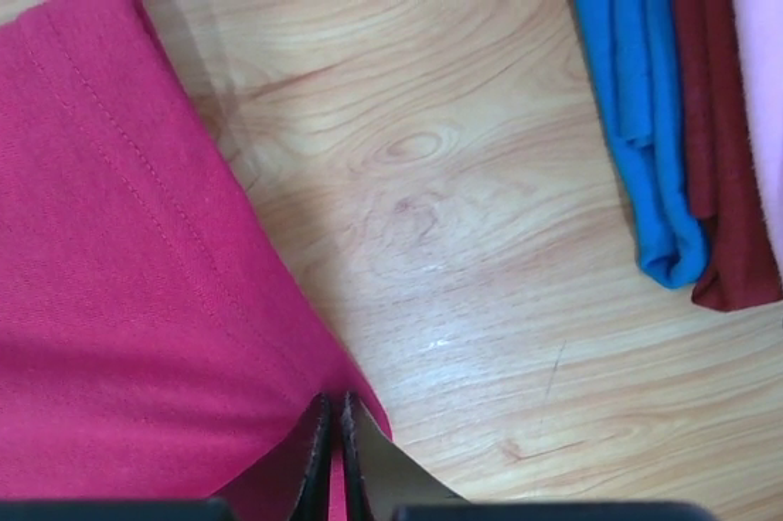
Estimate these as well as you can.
Is the gripper more to the left than the red cloth at (741, 279) is? yes
how far do the fingers have to go forward to get to the red cloth at (741, 279) 1.4 centimeters
